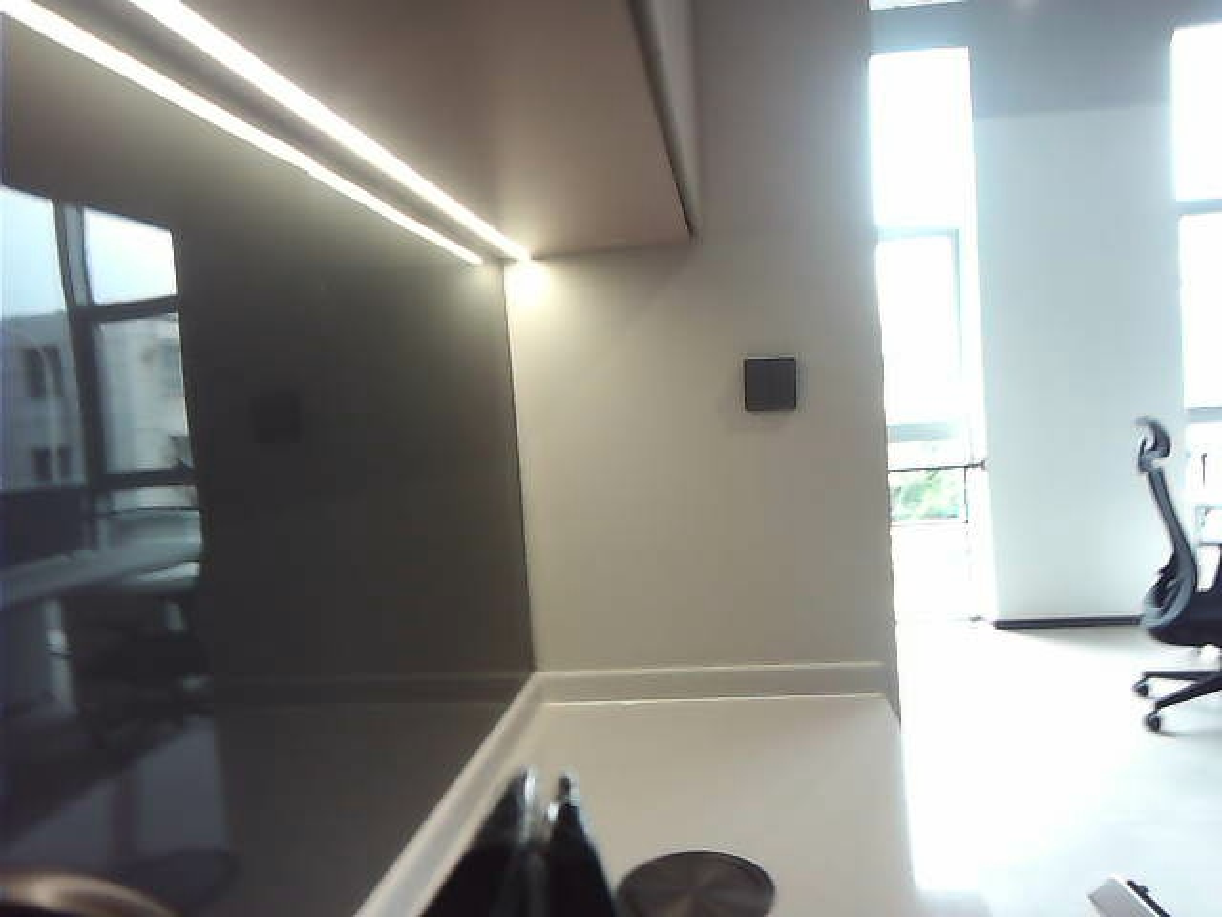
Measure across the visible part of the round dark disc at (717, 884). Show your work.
Actual size ≈ 16.1 cm
Endpoints: (621, 884), (772, 884)
Size in the image = 772 - 621 = 151 px
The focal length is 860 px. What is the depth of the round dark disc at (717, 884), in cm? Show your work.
Distance = focal length × actual size / size in the image = 860 × 16.1 / 151 = 91.7 cm
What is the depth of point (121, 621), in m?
0.564
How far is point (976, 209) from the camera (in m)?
4.101
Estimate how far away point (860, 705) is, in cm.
139.8
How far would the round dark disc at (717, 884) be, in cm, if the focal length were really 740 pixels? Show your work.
Distance = focal length × actual size / size in the image = 740 × 16.1 / 151 = 78.9 cm
